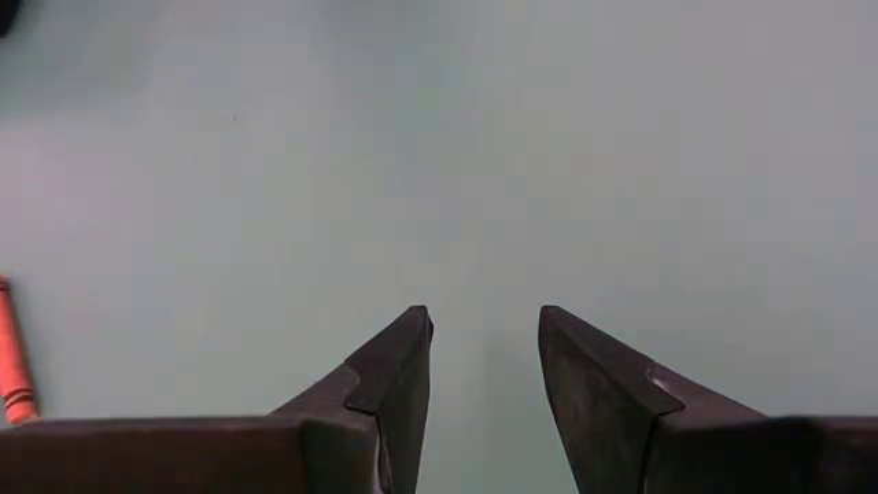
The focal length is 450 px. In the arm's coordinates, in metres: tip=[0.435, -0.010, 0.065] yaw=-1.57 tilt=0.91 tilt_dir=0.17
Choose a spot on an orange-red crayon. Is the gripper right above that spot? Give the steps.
Orange-red crayon: at (25, 410)
Where the gripper would land: (504, 383)
Error right in the image ≈ -0.199 m
Error up in the image ≈ -0.002 m
Image right, in the arm's axes = (cos(yaw), sin(yaw)) = (cos(-1.57), sin(-1.57)) = (0.001, -1.000)
Image up, in the arm's axes = (-sin(yaw), cos(yaw)) = (1.000, 0.001)
Move = error right * image right + error up * image up = -0.199 * (0.001, -1.000) + (-0.002) * (1.000, 0.001) = (-0.002, 0.199) m
New position = tip + move = (0.435, -0.010) + (-0.002, 0.199) = (0.433, 0.189) m
Length of the move = sqrt((-0.002)^2 + 0.199^2) = 0.199 m
Lined up (within 0.02 m)? 0.199 >= 0.02, so no
